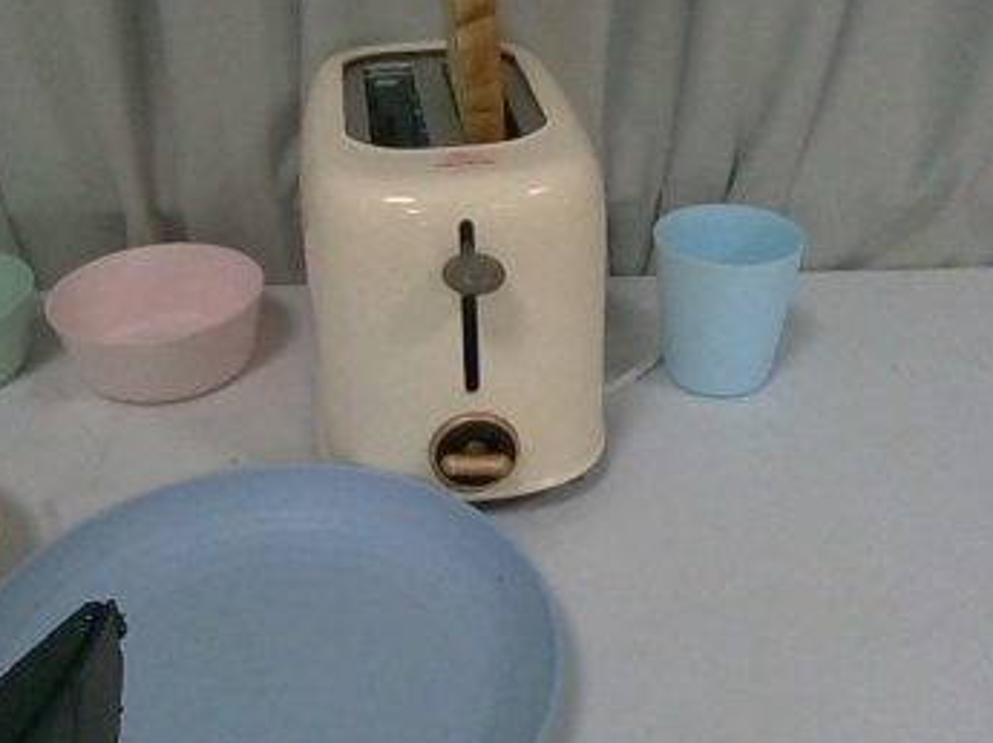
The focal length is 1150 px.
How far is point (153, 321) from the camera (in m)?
0.666
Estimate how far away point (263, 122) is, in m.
0.640
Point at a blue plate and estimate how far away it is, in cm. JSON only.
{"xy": [343, 652], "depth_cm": 44.8}
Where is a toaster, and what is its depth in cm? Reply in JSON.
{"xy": [459, 257], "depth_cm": 44.9}
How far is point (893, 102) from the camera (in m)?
0.634
